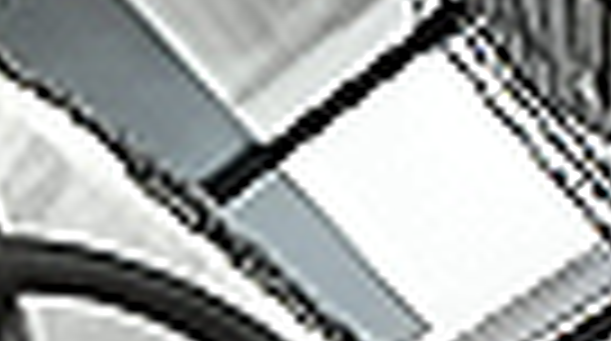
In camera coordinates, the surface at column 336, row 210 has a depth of 108 cm.
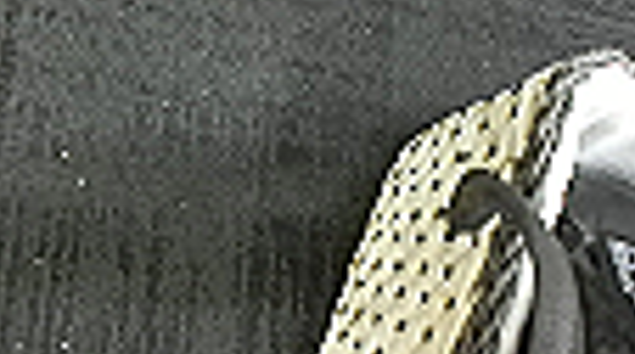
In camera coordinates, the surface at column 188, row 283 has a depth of 32 cm.
